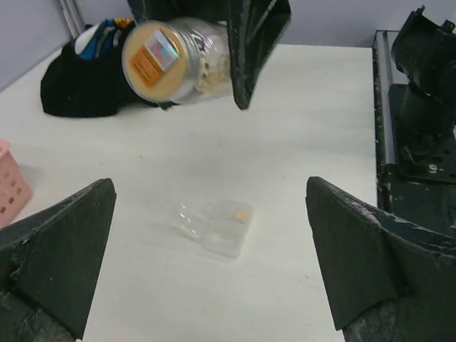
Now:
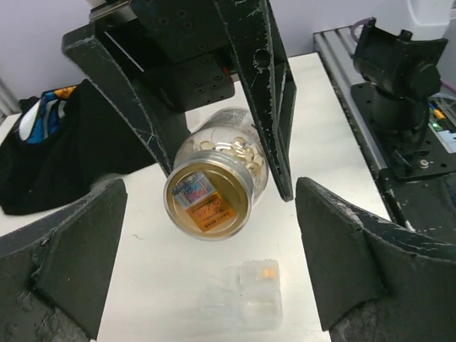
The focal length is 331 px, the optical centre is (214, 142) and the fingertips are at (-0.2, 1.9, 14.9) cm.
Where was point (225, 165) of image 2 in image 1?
[182, 41]
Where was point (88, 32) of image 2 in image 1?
out of view
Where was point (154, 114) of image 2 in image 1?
[149, 0]
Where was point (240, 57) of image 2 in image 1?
out of view
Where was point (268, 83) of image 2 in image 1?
out of view
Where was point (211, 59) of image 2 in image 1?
out of view
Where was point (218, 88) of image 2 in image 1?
[221, 5]
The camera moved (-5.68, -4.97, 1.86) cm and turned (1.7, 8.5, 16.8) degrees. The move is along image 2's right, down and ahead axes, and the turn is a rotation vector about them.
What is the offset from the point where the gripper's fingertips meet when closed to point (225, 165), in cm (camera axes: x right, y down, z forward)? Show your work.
In image 1: (182, 41)
Lens distortion: small
Without the rotation = (182, 41) rotated by (-1.7, -8.5, -16.8) degrees = (105, 70)
Parallax in x = 105 − 225 = -120 px
Pixels from centre = 105 − 214 = -109 px
Depth = (focal length × move right − pixels from centre × move ahead) ÷ parallax = (331 × (-5.68) − (-109) × 1.86) ÷ (-120) = (-1880.08 − (-202.74)) ÷ (-120) = -1677.34 ÷ (-120) = 14.0 cm
Right of the camera = (x − centre x) × depth ÷ focal length = (225 − 214) × 14.0 ÷ 331 = 0.5 cm
Down from the camera = (y − centre y) × depth ÷ focal length = (165 − 142) × 14.0 ÷ 331 = 1.0 cm
From the fingertips = (right, down, depth) − fingertips = (0.5, 1.0, 14.0) − (-0.2, 1.9, 14.9) = (0.7, -0.9, -0.9) cm
If I closed now, would that point be between the fingertips? maybe
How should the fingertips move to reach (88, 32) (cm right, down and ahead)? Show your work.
In image 1: out of view, so can't triangulate
Estimated depth ≈ 15.2 cm
Right of the camera = (x − centre x) × depth ÷ focal length = (88 − 214) × 15.2 ÷ 331 = -5.8 cm
Down from the camera = (y − centre y) × depth ÷ focal length = (32 − 142) × 15.2 ÷ 331 = -5.1 cm
From the fingertips = (right, down, depth) − fingertips = (-5.8, -5.1, 15.2) − (-0.2, 1.9, 14.9) = (-5.6, -7.0, 0.3) cm
If I closed now, would that point be between the fingertips? no
